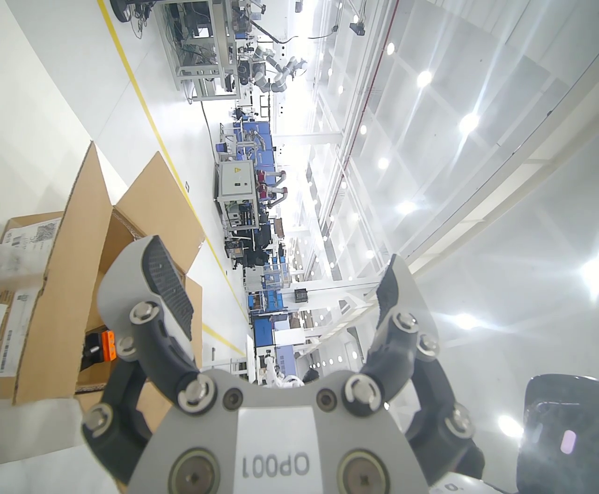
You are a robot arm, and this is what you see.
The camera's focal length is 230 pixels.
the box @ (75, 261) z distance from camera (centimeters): 22
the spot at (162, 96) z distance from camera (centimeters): 226
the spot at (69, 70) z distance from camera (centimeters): 104
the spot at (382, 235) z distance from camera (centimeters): 531
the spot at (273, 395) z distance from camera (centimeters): 7
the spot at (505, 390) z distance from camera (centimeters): 265
